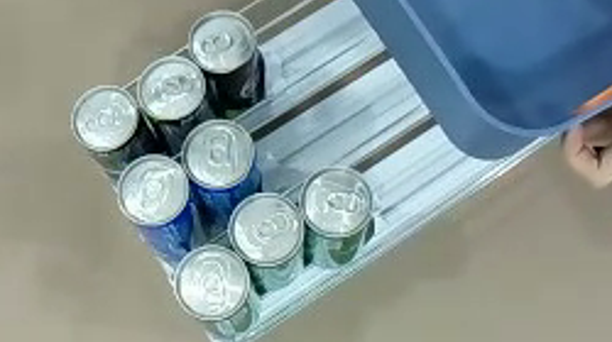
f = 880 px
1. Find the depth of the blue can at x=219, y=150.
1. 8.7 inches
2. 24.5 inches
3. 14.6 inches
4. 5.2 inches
2
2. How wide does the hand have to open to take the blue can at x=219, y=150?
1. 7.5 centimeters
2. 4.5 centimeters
2
